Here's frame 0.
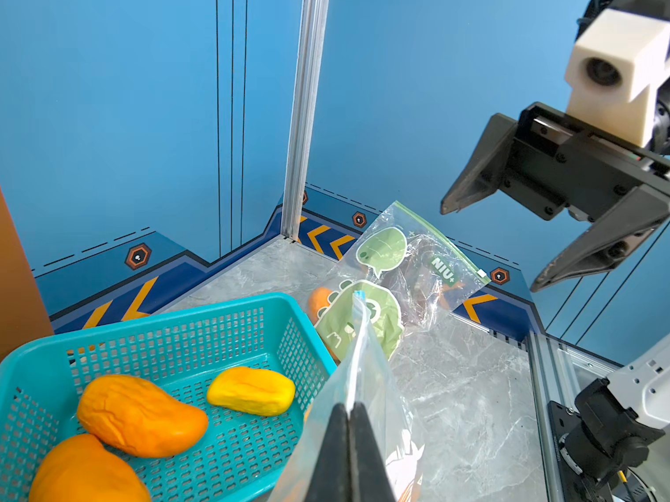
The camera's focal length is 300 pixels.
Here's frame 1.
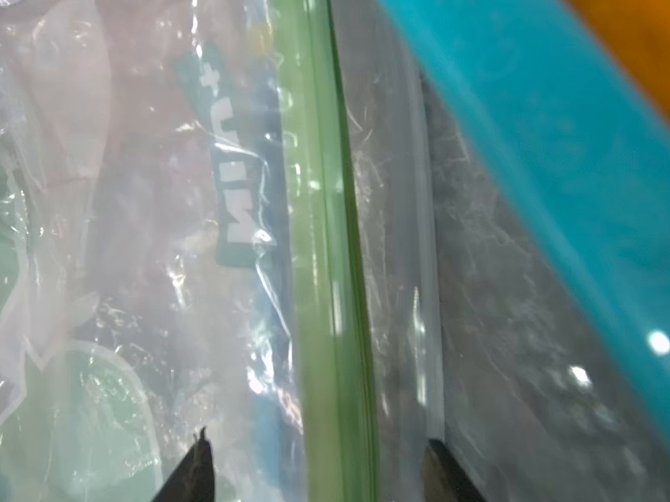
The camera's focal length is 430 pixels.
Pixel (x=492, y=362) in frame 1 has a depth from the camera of 13 cm.
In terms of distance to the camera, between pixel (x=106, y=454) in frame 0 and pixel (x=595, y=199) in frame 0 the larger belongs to pixel (x=106, y=454) in frame 0.
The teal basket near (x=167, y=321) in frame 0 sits 44 cm from the camera.
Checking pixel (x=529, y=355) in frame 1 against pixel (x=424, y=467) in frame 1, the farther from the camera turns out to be pixel (x=529, y=355) in frame 1.
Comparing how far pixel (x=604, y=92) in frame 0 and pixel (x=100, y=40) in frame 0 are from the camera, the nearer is pixel (x=604, y=92) in frame 0.
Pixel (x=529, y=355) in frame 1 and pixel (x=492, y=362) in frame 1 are 1 cm apart.
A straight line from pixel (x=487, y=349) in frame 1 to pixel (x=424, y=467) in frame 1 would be 5 cm long.
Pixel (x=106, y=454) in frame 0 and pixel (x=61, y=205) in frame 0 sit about 30 cm from each other.
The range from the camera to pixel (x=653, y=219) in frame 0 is 16 cm.
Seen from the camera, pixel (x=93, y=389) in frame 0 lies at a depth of 38 cm.
